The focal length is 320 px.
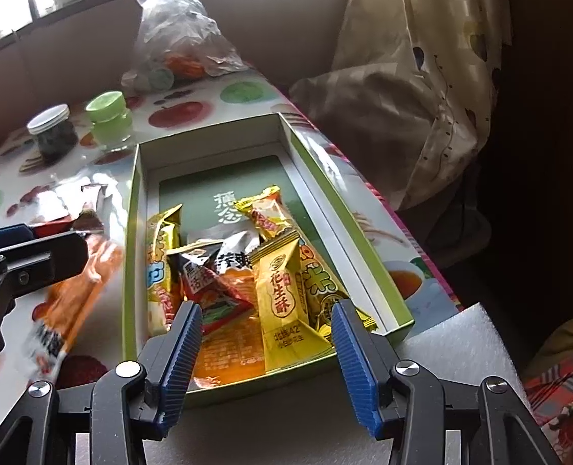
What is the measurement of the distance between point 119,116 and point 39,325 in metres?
0.269

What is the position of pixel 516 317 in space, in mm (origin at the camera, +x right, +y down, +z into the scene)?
(642, 237, 679)

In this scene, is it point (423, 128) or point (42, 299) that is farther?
point (423, 128)

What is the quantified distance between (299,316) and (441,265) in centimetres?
59.5

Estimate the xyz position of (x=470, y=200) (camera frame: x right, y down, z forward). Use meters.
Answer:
(0.417, -0.070, 0.622)

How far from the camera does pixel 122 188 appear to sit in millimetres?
292

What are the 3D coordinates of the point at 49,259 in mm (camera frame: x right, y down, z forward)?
(-88, 11, 93)

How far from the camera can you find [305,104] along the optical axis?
652 mm

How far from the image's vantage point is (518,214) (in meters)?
0.634

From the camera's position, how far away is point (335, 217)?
22.6cm

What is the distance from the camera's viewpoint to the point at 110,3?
43.8 centimetres

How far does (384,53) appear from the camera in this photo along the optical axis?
59.5 cm

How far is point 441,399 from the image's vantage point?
6.4 centimetres

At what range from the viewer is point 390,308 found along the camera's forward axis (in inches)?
6.62

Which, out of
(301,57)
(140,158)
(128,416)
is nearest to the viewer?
(128,416)

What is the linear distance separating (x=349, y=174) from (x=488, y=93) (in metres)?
0.418

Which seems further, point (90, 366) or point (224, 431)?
point (90, 366)

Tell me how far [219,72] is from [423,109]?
38.5 cm

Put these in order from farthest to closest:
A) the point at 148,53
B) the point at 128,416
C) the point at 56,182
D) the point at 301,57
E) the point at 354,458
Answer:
the point at 301,57, the point at 148,53, the point at 56,182, the point at 354,458, the point at 128,416

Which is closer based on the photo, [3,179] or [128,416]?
[128,416]

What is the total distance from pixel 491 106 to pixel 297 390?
599 millimetres

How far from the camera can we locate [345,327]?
100 mm

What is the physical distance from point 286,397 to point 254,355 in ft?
0.102
